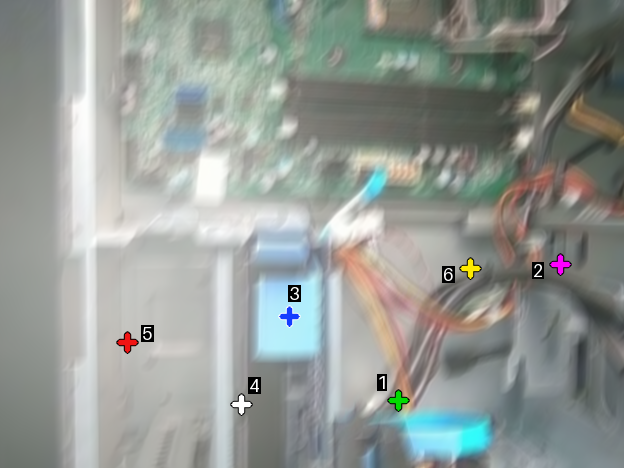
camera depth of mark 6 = 34.6 cm
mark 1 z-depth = 27.1 cm
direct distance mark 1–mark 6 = 11.3 cm
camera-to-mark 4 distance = 18.0 cm
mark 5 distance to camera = 31.9 cm
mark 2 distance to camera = 34.5 cm
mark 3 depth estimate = 17.7 cm
